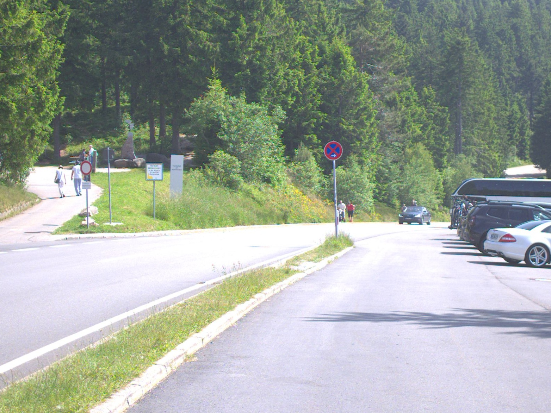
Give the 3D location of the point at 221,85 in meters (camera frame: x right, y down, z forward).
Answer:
(-3.51, -7.90, 78.99)

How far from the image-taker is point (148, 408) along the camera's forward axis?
8592mm

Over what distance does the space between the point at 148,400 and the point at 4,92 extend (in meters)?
42.8

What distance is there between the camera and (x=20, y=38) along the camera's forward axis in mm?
55258

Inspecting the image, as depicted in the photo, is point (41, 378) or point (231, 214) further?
point (231, 214)

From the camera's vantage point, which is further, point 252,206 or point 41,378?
point 252,206

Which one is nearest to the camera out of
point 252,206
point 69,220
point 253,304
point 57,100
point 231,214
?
point 253,304

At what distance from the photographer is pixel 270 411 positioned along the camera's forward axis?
8.44 metres

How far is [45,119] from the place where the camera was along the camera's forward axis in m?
47.6

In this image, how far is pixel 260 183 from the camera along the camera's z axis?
79965 millimetres

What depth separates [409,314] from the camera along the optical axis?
53.1 ft

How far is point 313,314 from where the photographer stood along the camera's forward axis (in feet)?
51.8

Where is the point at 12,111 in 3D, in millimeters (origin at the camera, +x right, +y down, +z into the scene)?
(-10274, -3698, 47330)

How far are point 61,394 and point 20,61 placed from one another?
41.7 m

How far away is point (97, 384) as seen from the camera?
8849 millimetres

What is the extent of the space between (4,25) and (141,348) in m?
41.6

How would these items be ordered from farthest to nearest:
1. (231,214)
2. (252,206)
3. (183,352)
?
1. (252,206)
2. (231,214)
3. (183,352)

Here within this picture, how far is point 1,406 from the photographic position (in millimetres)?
7912

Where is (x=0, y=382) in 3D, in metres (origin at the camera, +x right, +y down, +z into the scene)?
(-2.18, 1.39, 9.60)

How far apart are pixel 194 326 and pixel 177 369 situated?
2.79m

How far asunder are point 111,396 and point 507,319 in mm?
8360

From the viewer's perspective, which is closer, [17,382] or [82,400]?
[82,400]

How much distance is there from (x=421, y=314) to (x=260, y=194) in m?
60.9
